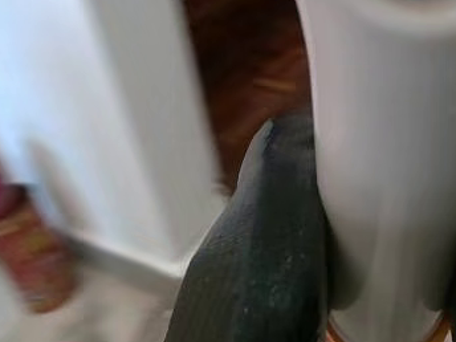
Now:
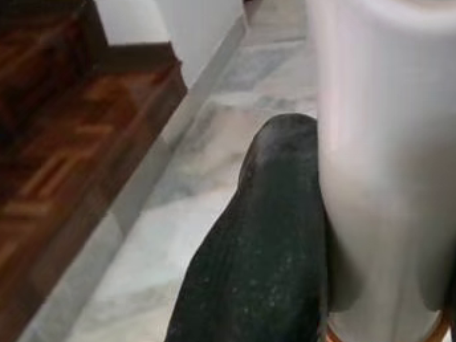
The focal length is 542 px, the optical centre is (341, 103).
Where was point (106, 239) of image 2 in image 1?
hidden
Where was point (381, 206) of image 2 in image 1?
moved
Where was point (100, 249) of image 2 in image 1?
hidden
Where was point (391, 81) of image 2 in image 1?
moved
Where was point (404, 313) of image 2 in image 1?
on the gripper
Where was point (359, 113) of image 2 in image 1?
moved
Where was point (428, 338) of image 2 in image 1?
on the gripper
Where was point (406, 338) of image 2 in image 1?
on the gripper
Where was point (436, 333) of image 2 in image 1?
on the gripper
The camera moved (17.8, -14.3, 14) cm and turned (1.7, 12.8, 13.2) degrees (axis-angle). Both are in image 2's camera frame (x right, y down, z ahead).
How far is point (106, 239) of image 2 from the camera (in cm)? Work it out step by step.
In image 1: hidden, so can't triangulate
Depth: about 113.6 cm
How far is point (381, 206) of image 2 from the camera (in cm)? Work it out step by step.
In image 1: it moved, so can't triangulate
Depth: about 6.5 cm
